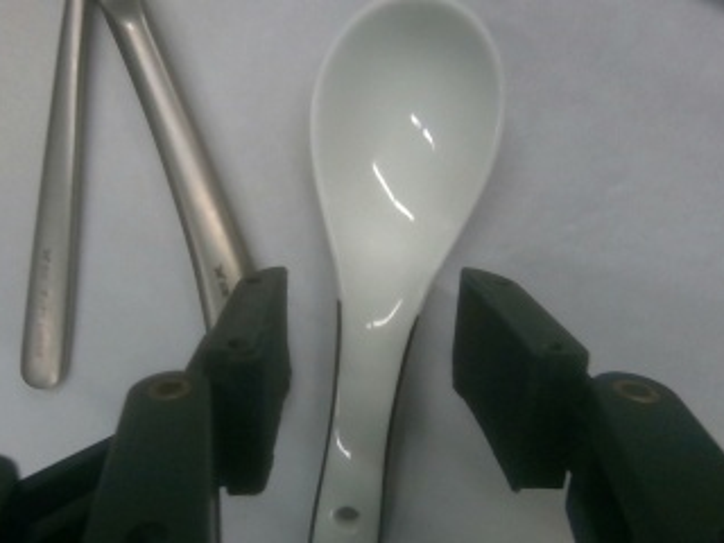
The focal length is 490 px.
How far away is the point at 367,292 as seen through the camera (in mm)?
115

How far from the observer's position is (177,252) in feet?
0.423

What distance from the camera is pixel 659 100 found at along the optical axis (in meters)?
0.121

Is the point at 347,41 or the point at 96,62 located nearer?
the point at 347,41

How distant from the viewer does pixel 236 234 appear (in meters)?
0.125

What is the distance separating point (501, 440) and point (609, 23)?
10.3 cm

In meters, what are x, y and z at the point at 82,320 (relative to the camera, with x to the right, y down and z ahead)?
(-0.077, 0.013, 0.131)

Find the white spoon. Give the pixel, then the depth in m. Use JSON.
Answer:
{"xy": [403, 193], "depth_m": 0.115}

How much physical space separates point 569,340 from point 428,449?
0.063 m

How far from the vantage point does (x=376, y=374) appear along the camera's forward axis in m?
0.117

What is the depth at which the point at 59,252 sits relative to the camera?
128mm

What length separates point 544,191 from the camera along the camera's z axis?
0.404 ft

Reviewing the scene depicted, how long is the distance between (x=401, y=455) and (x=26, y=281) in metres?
0.114

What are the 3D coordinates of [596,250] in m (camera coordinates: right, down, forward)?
(0.056, -0.005, 0.122)

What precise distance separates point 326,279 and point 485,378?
0.053 meters

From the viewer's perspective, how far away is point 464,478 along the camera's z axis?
124 millimetres
